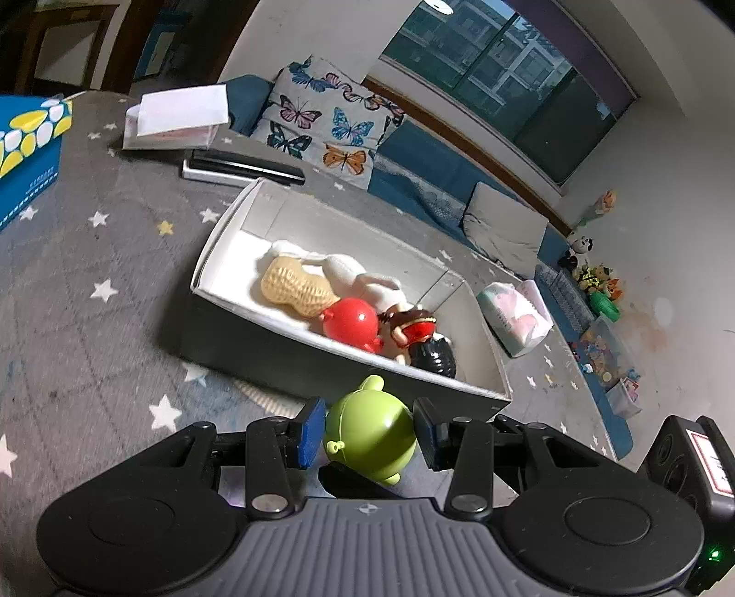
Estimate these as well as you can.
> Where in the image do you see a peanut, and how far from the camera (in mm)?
column 294, row 290, 294 mm
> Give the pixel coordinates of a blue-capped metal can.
I don't see a blue-capped metal can.
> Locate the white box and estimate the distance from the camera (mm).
column 221, row 239, 241 mm
